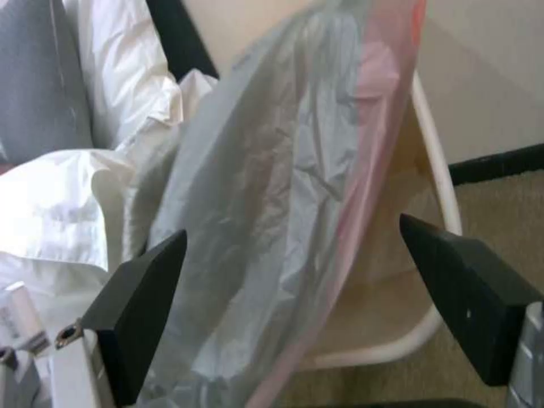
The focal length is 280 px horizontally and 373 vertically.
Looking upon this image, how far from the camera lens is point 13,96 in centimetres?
61.9

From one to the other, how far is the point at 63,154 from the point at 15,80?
0.359 metres

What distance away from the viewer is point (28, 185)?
40.7 centimetres

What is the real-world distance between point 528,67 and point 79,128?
991 mm

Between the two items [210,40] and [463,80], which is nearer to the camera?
[463,80]

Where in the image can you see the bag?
(272, 187)

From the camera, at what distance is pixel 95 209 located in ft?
1.291

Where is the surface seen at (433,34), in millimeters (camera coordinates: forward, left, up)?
(577, -342, 273)

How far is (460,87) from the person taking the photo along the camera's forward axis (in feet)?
1.995

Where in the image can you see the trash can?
[439, 187]

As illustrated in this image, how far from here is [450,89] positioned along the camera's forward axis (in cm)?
61.9

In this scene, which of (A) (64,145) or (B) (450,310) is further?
(A) (64,145)

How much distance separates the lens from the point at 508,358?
0.246ft

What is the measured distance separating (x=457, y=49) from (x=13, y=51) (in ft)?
3.179

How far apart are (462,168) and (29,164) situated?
0.919 meters

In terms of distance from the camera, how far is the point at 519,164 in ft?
2.091

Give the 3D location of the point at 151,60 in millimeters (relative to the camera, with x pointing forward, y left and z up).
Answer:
(705, 310, 281)

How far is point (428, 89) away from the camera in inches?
25.09

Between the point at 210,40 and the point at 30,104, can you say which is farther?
the point at 210,40
